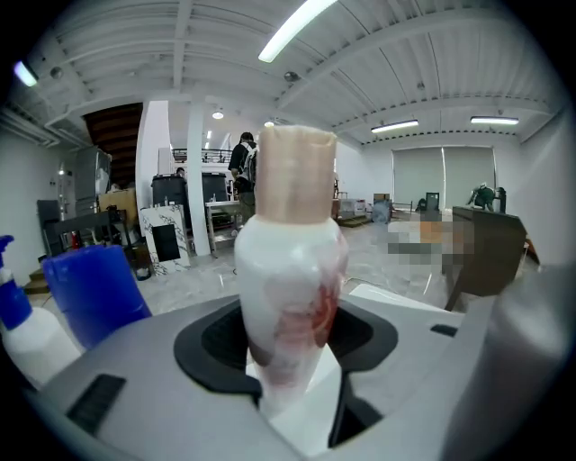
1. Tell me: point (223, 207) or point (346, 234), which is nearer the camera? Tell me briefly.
I'd say point (223, 207).
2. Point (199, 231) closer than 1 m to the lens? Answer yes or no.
no
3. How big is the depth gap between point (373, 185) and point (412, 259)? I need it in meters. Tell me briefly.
Close to 2.94 m.
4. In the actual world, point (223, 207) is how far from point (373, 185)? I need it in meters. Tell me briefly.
roughly 4.97 m
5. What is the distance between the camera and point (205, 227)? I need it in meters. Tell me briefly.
Point (205, 227) sits about 1.86 m away.
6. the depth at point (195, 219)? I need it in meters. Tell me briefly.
I'd estimate 1.76 m.
